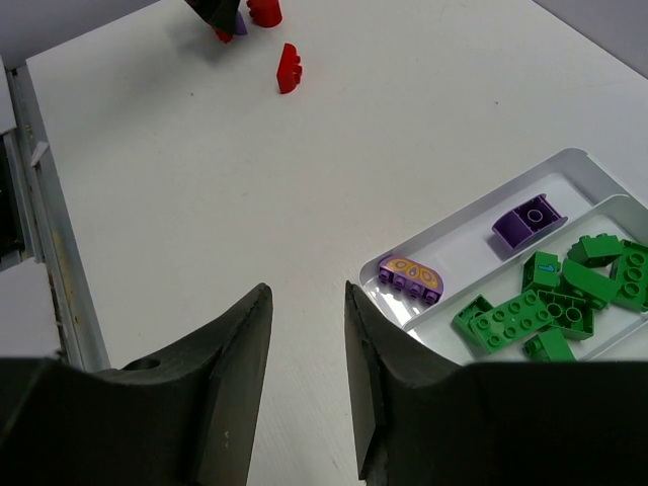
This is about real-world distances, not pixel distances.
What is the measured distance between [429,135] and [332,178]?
131 millimetres

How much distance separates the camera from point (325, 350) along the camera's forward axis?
1.248 feet

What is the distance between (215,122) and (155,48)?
8.17 inches

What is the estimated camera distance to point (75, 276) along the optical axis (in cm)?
45.2

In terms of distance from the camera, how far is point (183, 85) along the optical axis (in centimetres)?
57.0

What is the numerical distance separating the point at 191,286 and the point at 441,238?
0.890ft

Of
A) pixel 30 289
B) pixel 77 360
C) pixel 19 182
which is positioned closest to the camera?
pixel 77 360

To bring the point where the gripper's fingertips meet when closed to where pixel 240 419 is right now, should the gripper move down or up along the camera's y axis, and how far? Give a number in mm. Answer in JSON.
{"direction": "down", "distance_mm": 25}

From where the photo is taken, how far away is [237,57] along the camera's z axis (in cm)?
58.3

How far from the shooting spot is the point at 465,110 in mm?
490

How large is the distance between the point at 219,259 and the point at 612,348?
39.0cm

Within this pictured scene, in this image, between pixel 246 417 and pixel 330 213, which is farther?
pixel 330 213

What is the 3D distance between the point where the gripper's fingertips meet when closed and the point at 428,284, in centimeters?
23.6

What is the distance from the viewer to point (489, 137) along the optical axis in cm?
46.8

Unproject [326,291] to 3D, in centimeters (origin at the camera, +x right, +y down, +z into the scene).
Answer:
(0.2, 4.3, 40.7)

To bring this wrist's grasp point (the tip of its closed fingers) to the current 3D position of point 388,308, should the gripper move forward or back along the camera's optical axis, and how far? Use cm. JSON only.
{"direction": "forward", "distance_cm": 23.9}

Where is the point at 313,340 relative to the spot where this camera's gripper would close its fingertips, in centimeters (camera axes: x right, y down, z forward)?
(-0.4, 7.3, 23.7)

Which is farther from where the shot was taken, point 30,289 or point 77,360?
point 30,289

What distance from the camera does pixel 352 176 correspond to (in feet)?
1.527

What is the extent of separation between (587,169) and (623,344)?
17.4cm

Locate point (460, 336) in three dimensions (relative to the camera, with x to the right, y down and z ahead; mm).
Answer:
(126, 82, 367)

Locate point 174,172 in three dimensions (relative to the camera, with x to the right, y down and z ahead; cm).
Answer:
(-18.9, -9.6, 50.0)

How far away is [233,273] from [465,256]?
24.4 centimetres

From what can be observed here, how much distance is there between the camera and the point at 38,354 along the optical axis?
1.331 feet

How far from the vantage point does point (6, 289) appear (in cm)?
44.5

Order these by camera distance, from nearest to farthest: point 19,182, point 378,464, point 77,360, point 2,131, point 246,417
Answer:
1. point 378,464
2. point 246,417
3. point 77,360
4. point 19,182
5. point 2,131
